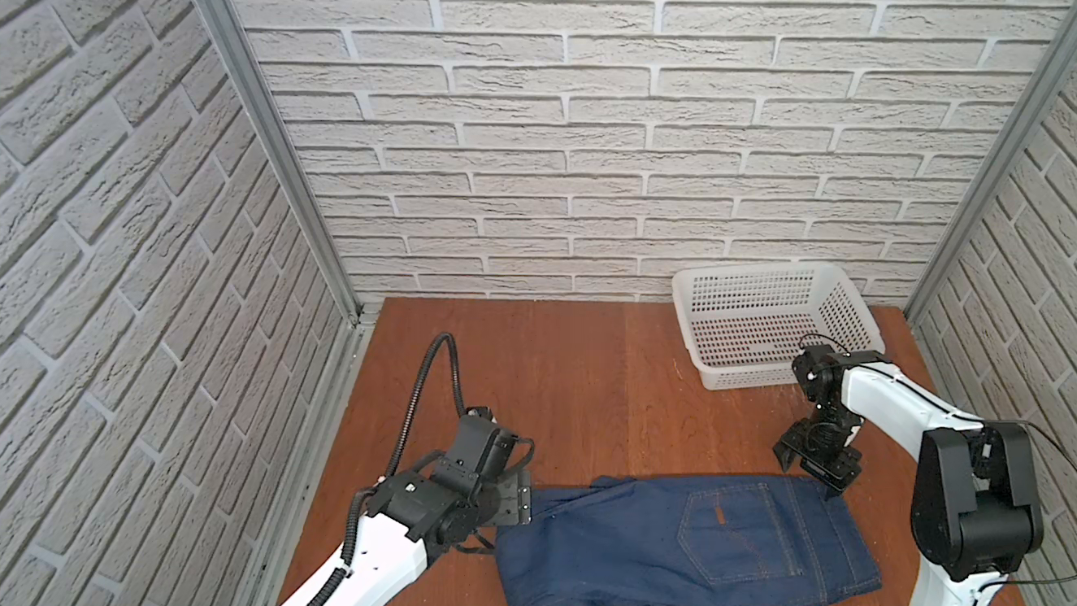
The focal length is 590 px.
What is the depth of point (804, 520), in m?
0.91
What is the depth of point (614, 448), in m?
1.02
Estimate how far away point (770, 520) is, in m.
0.91
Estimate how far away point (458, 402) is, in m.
0.73
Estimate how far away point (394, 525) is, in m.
0.53
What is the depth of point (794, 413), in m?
1.09
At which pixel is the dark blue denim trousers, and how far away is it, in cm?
(618, 555), 87.9 cm
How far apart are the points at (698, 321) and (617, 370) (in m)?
0.21
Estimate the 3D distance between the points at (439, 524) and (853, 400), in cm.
49.8
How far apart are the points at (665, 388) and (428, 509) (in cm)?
64.7
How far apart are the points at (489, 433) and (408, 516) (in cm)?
11.4
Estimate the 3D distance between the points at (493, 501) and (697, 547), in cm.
34.7
